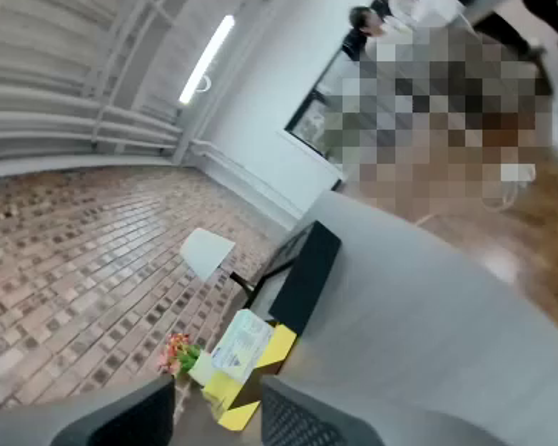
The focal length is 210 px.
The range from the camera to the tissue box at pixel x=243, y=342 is 36.0 cm.
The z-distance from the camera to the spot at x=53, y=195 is 85.0 cm.
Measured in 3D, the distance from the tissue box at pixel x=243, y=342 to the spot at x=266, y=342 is 4.5 cm.
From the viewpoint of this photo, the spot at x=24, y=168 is 81.5 cm away.
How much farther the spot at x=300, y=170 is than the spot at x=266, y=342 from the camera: 306.4 cm.
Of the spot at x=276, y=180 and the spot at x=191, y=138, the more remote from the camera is the spot at x=276, y=180.
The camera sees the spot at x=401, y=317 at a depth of 22.5 cm.
